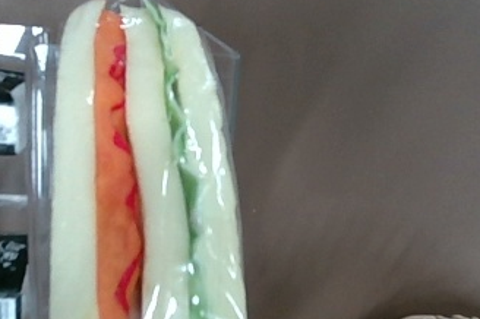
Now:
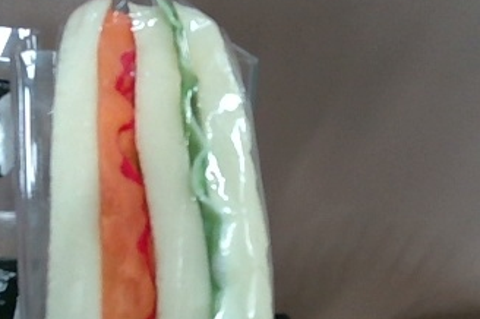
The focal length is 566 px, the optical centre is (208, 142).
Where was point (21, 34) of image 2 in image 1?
[34, 31]
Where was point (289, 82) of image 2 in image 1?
[280, 81]
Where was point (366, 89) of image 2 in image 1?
[352, 89]
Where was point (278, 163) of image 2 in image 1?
[270, 156]
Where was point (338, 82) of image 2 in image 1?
[326, 82]
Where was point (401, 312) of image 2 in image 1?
[385, 300]
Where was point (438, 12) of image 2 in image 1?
[420, 18]
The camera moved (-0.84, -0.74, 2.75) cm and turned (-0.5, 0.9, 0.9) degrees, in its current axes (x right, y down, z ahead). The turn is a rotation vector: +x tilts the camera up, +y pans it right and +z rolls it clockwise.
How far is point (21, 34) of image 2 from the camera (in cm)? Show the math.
In image 1: (34, 31)
Lens distortion: small
With the camera's turn undone = (34, 31) rotated by (0.5, -0.9, -0.9) degrees = (22, 28)
Parallax in y = 28 - 34 = -6 px, too small to triangulate
Depth by eye ≈ 31.2 cm
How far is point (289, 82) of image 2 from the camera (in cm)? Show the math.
In image 1: (280, 81)
Lens distortion: small
With the camera's turn undone = (280, 81) rotated by (0.5, -0.9, -0.9) degrees = (270, 75)
Parallax in x = 270 - 289 = -19 px
Pixels from centre = 270 - 208 = 62 px
Depth = (focal length * move right - pixels from centre * move ahead) / parallax = (566 * (-0.84) - 62 * 2.75) / (-19) = (-475.44 - 170.5) / (-19) = -645.94 / (-19) = 34.0 cm
